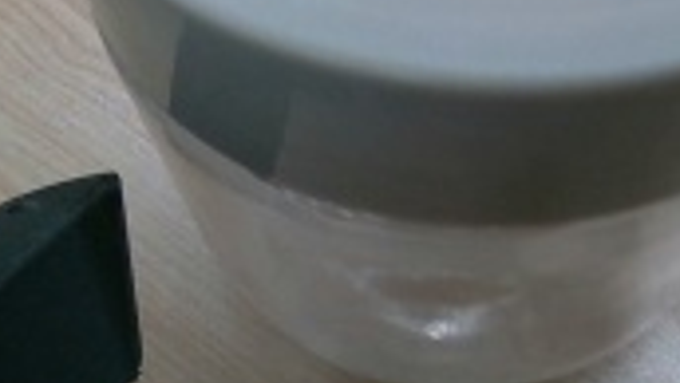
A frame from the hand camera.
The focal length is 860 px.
farther from lens, the point at (85,53) or the point at (266,313) ... The point at (85,53)
the point at (81,361) depth estimate ... 3.3 inches
farther of the point at (243,294) and the point at (452,163) ... The point at (243,294)
deeper of the point at (262,345) and the point at (61,234) ... The point at (262,345)
